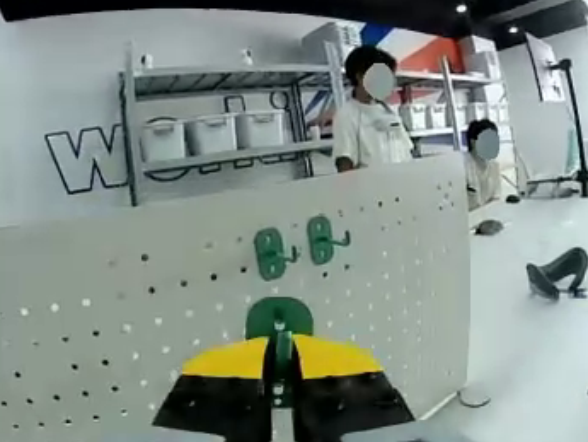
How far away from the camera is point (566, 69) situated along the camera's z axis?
1.426 metres

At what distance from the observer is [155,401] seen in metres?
0.261

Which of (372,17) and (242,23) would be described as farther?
(372,17)

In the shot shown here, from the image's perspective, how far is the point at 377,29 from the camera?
11.680 ft

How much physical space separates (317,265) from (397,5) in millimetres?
4105

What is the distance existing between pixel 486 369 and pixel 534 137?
506.8 cm

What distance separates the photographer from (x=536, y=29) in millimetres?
3965

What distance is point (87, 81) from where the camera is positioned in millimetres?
2167

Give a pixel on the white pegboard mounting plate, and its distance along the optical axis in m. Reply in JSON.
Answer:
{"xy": [26, 331], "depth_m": 0.207}

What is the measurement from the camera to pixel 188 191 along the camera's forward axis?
2.655 metres

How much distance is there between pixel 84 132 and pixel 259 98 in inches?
57.99

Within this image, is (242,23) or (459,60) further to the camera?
(459,60)

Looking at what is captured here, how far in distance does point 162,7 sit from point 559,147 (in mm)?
5105

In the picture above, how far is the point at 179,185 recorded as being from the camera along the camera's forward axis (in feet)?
8.574

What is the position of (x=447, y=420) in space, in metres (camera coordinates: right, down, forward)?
(0.222, 0.296, 0.431)

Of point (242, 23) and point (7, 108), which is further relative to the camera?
point (242, 23)

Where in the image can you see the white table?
(571, 384)

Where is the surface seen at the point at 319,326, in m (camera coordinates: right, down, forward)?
(0.025, 0.102, 0.336)

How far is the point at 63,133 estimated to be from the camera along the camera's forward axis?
211.8cm
